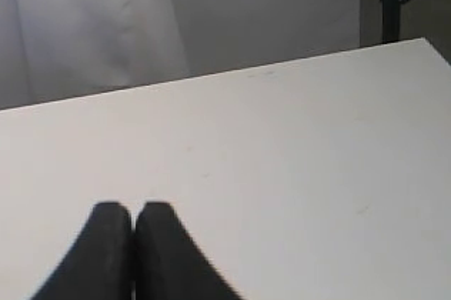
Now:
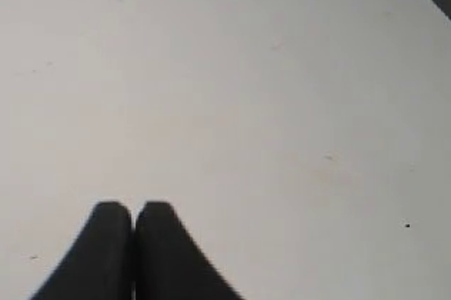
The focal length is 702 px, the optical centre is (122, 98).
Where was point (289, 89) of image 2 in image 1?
[380, 264]
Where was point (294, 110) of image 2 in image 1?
[390, 294]
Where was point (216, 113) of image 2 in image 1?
[304, 298]
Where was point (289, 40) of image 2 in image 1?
[373, 198]
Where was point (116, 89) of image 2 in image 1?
hidden
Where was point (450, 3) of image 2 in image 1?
out of view
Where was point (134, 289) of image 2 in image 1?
on the gripper
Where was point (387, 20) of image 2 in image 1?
out of view
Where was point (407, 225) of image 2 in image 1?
out of view
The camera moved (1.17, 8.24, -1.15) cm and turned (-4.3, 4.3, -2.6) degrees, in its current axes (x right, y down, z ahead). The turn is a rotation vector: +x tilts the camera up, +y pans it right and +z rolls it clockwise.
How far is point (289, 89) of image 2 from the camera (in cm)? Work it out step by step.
In image 1: (380, 264)
Lens distortion: small
With the camera's turn undone = (380, 264) rotated by (4.3, -4.3, 2.6) degrees = (312, 216)
Disparity in y = 216 - 89 = 127 px
Pixels from centre = 216 - 98 = 118 px
Depth = (focal length * move down - pixels from centre * move ahead) / disparity = (702 * 8.24 - 118 * (-1.15)) / 127 = (5784.48 - (-135.7)) / 127 = 5920.18 / 127 = 46.6 cm
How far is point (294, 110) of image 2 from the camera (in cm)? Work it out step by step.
In image 1: (390, 294)
Lens distortion: small
With the camera's turn undone = (390, 294) rotated by (4.3, -4.3, 2.6) degrees = (319, 244)
Disparity in y = 244 - 110 = 134 px
Pixels from centre = 244 - 98 = 146 px
Depth = (focal length * move down - pixels from centre * move ahead) / disparity = (702 * 8.24 - 146 * (-1.15)) / 134 = (5784.48 - (-167.9)) / 134 = 5952.38 / 134 = 44.4 cm
